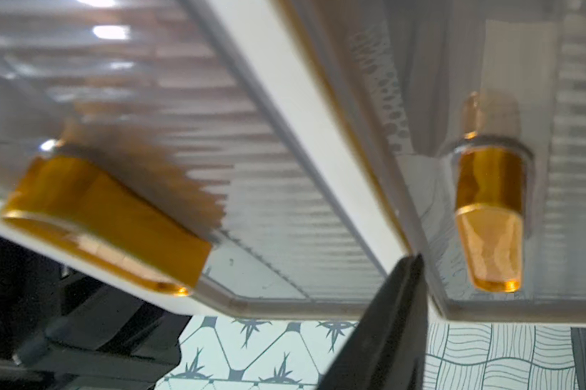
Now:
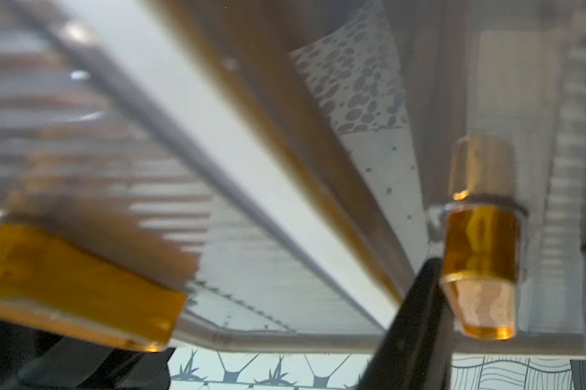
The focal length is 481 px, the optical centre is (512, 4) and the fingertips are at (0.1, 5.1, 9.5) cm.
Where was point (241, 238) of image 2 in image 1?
[269, 174]
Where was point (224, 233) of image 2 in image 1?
[253, 168]
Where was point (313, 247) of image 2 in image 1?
[335, 180]
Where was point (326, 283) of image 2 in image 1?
[343, 224]
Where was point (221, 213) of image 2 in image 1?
[253, 144]
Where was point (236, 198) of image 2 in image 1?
[272, 119]
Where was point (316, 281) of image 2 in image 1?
[334, 220]
